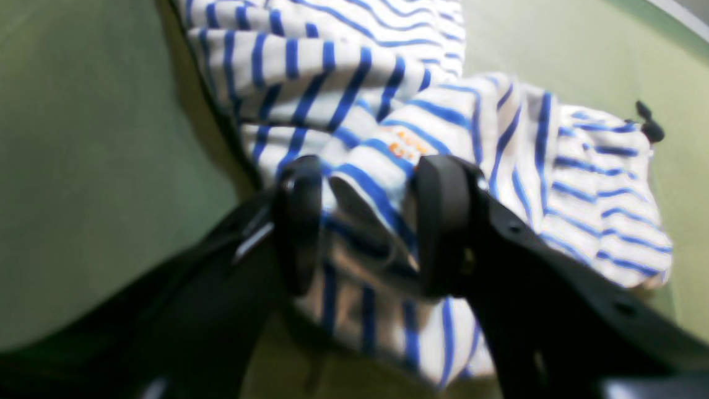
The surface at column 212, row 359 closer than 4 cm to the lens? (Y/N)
N
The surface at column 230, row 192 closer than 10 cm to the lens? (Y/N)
N
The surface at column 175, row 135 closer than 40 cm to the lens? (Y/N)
Y
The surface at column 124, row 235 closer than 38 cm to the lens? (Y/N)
Y
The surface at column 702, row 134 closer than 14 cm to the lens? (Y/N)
N
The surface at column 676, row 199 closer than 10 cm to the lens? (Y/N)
N
